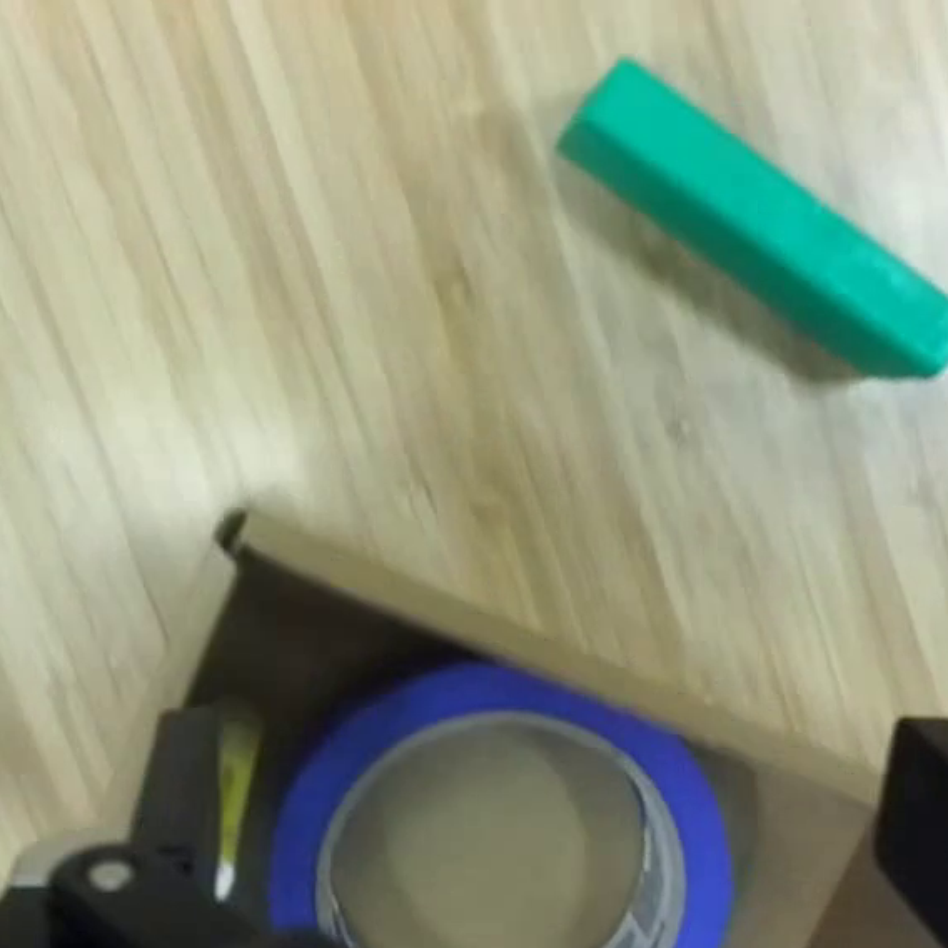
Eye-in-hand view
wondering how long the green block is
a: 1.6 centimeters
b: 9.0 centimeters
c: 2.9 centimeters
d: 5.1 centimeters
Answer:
b
